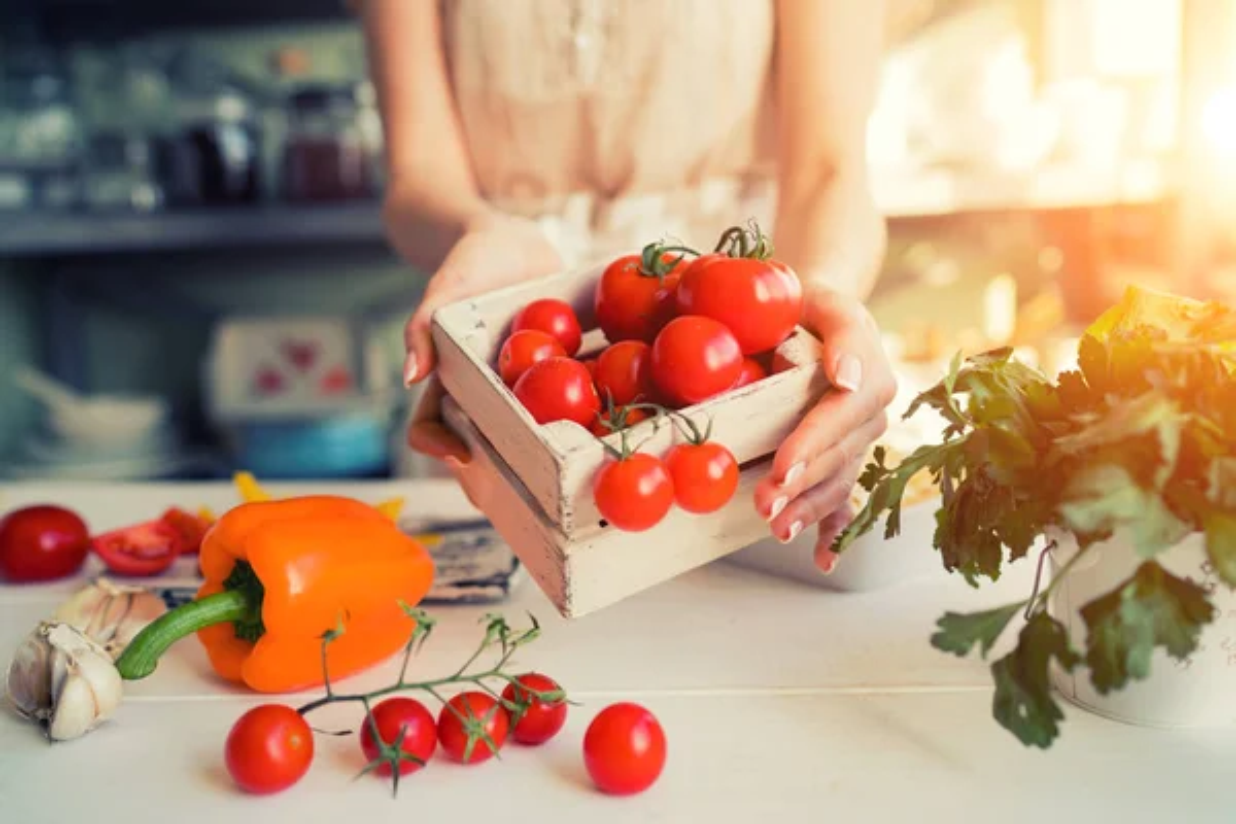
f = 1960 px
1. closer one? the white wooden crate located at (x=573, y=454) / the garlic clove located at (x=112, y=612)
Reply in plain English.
Looking at the white wooden crate located at (x=573, y=454) and the garlic clove located at (x=112, y=612), the camera sits closer to the white wooden crate.
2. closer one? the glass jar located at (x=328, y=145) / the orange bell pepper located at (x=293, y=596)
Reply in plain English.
Looking at the glass jar located at (x=328, y=145) and the orange bell pepper located at (x=293, y=596), the camera sits closer to the orange bell pepper.
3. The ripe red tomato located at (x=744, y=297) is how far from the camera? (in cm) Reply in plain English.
The camera is separated from the ripe red tomato located at (x=744, y=297) by 90.3 centimeters.
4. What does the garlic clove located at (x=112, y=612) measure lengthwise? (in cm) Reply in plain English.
The longest visible dimension of the garlic clove located at (x=112, y=612) is 5.7 centimeters.
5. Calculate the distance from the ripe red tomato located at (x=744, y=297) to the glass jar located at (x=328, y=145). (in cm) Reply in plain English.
In the real scene, the ripe red tomato located at (x=744, y=297) and the glass jar located at (x=328, y=145) are separated by 126.9 centimeters, point to point.
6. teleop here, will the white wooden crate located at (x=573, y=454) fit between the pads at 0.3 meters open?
Yes.
